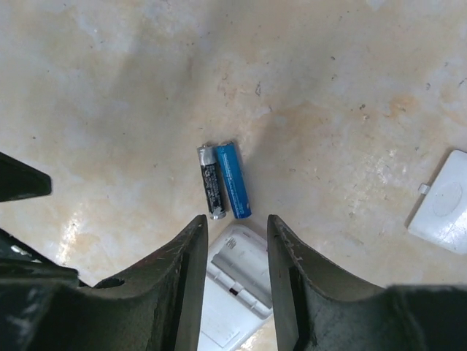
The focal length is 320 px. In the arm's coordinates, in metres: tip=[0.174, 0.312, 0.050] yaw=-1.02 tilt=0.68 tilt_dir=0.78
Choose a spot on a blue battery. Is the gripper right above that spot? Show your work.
Blue battery: pixel (227, 157)
Spot straight below the gripper: (248, 203)
Gap right in the picture: about -0.011 m
Gap up in the picture: about 0.026 m
Picture right, in the arm's axes = (cos(yaw), sin(yaw)) = (cos(-1.02), sin(-1.02)) = (0.523, -0.852)
Picture up, in the arm's axes = (-sin(yaw), cos(yaw)) = (0.852, 0.523)
Move = gap right * picture right + gap up * picture up = -0.011 * (0.523, -0.852) + 0.026 * (0.852, 0.523) = (0.016, 0.023) m
New position = tip + move = (0.174, 0.312) + (0.016, 0.023) = (0.190, 0.335) m
Distance to move = sqrt(0.016^2 + 0.023^2) = 0.028 m
Lined up (within 0.02 m)? 0.028 >= 0.02, so no
